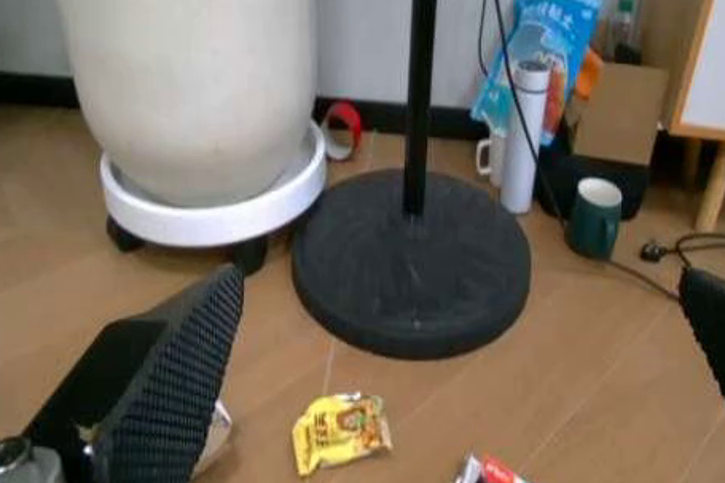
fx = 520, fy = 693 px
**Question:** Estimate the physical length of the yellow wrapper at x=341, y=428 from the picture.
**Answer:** Around 120 mm.

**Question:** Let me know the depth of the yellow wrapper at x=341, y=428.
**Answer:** Around 682 mm.

